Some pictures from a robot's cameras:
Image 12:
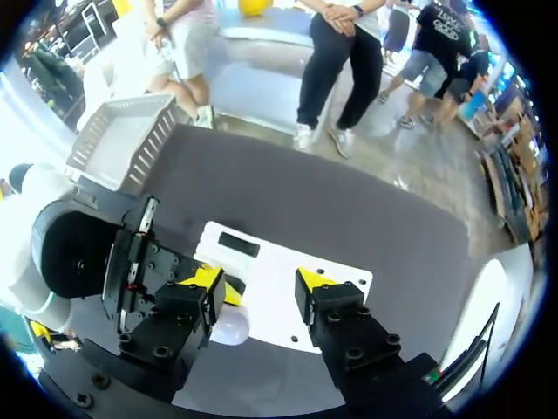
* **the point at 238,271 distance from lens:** 270 mm.
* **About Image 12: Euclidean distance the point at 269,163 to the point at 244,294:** 227 mm.
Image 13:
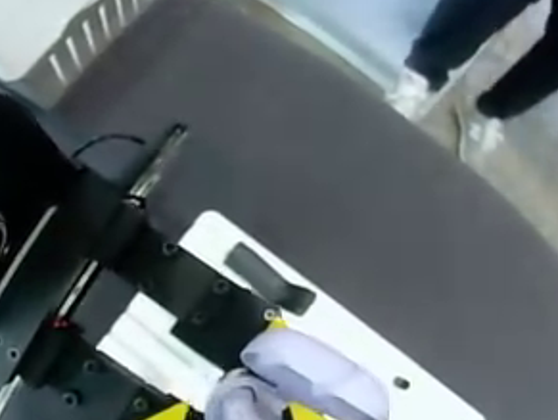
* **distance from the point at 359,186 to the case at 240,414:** 244 mm.
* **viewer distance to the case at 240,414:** 102 mm.
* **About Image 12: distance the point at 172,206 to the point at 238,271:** 167 mm.
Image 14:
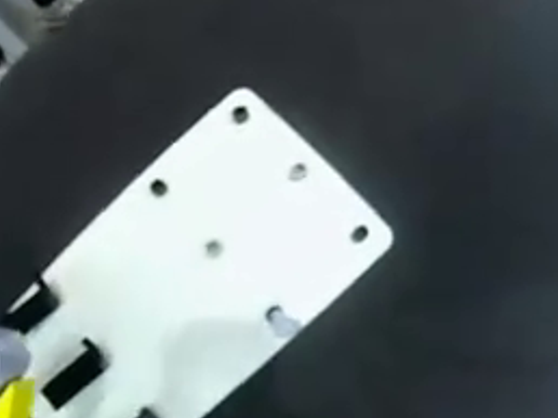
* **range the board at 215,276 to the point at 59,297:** 120 mm.
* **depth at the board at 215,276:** 307 mm.
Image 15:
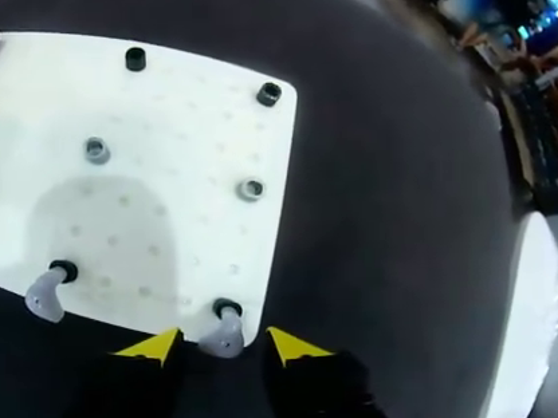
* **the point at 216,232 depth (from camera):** 133 mm.
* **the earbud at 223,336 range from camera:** 95 mm.
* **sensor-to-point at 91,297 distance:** 105 mm.
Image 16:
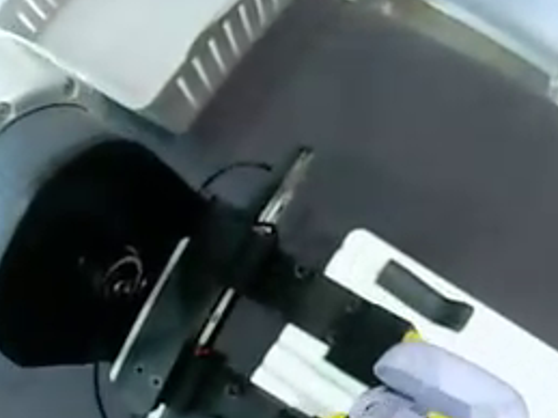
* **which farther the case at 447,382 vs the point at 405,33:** The point at 405,33.
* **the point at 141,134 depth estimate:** 396 mm.
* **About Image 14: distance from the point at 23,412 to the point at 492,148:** 346 mm.
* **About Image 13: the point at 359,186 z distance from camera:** 322 mm.
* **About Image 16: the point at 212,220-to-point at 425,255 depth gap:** 151 mm.
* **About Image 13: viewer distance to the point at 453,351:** 294 mm.
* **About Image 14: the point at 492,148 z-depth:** 327 mm.
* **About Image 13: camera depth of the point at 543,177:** 1176 mm.
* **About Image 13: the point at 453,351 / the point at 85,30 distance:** 395 mm.
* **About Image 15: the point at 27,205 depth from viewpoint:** 98 mm.
